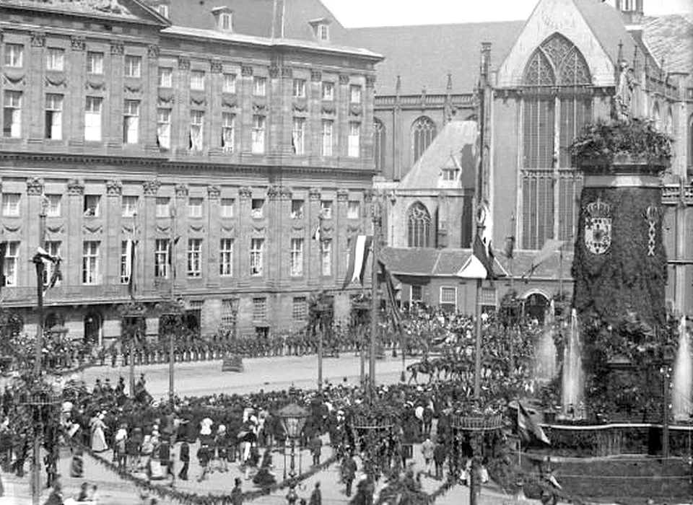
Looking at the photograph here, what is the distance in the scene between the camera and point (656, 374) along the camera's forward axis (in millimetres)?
55844

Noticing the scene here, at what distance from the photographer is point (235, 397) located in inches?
2514

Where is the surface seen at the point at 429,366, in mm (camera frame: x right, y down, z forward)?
(3121, 4293, 75188)

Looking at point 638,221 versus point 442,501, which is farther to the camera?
point 638,221

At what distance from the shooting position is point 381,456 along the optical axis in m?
45.8

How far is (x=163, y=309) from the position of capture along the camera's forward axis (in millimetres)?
78750

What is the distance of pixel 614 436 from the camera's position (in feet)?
175

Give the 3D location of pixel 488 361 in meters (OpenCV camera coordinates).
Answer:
(5.22, 4.00, 73.31)

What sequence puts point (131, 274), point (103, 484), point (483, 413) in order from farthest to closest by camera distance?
point (131, 274) → point (103, 484) → point (483, 413)

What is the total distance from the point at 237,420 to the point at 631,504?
13026 mm

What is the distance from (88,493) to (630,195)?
18.9 meters

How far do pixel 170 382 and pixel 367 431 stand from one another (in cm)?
2161

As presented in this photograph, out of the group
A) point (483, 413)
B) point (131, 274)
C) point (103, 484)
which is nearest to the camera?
point (483, 413)

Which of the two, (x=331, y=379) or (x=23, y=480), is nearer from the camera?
(x=23, y=480)

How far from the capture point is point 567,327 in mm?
59094

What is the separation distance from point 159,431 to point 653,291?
48.9 ft

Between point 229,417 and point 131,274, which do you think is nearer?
point 229,417

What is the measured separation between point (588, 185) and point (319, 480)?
12980 millimetres

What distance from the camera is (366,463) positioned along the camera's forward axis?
45125 millimetres

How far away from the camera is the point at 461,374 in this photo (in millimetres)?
74875

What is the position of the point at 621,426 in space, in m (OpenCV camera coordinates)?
(7.43, 4.68, 53.69)

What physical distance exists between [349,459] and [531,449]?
5.98 meters

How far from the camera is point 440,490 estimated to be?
46406 mm
